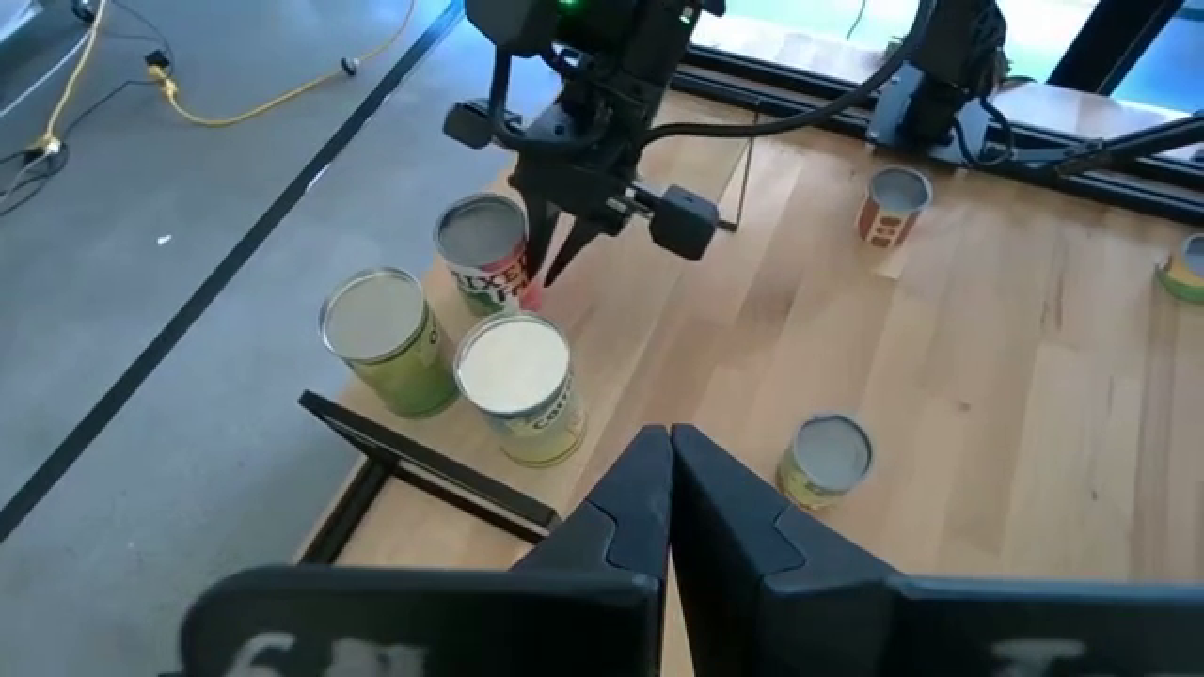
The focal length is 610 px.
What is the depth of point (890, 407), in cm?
58.1
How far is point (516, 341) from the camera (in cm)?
36.7
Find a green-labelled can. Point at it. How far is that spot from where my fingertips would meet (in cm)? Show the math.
Where the fingertips would meet: pixel (663, 451), depth ≈ 11.0 cm
Green-labelled can: pixel (382, 335), depth ≈ 37.1 cm
Forward = object depth - fingertip depth = 37.1 - 11.0 = 26.1 cm
Right of the fingertips ≈ -14.7 cm
Down from the fingertips ≈ -2.5 cm
Straight-line distance = sqrt(forward^2 + right^2 + down^2) = sqrt(26.1^2 + (-14.7)^2 + (-2.5)^2) = 30.1 cm
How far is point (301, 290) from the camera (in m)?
1.70
